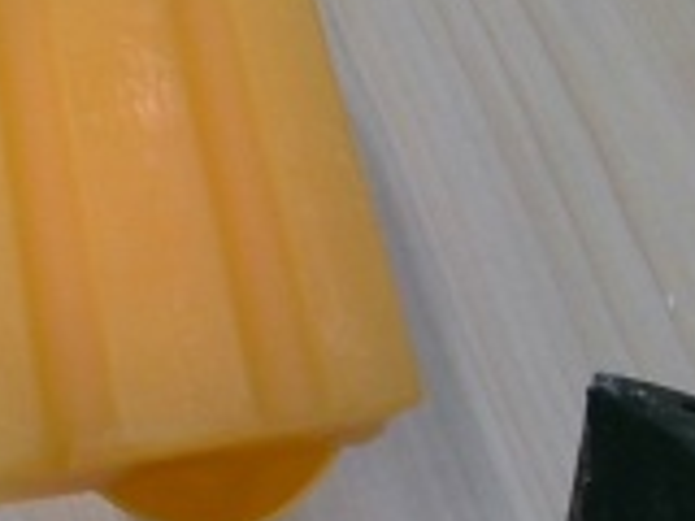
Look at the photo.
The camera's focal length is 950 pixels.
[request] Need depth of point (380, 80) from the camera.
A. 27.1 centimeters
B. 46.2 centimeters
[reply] A. 27.1 centimeters
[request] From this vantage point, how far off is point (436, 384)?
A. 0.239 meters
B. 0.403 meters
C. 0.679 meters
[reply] A. 0.239 meters
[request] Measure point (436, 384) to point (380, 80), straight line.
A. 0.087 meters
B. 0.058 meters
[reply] A. 0.087 meters
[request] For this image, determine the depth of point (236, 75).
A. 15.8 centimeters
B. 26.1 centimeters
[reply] A. 15.8 centimeters
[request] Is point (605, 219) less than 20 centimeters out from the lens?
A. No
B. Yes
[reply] A. No
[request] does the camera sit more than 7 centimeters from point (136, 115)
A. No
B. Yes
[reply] B. Yes
